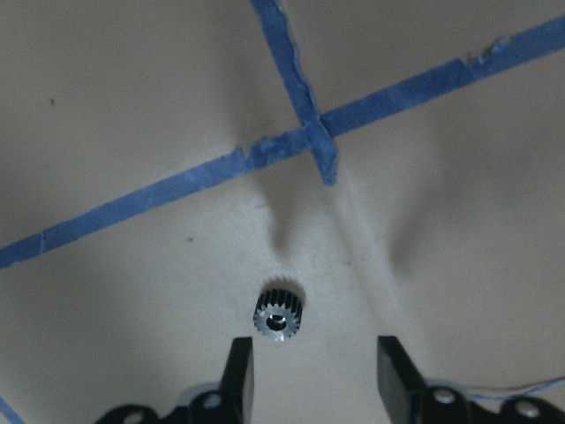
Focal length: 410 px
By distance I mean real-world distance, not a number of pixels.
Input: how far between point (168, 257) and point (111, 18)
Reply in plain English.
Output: Estimated: 0.100 m.
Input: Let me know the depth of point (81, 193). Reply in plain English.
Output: Around 0.178 m.
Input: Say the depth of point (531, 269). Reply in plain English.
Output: Point (531, 269) sits about 0.171 m away.
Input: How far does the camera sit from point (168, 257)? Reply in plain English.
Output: Around 0.187 m.
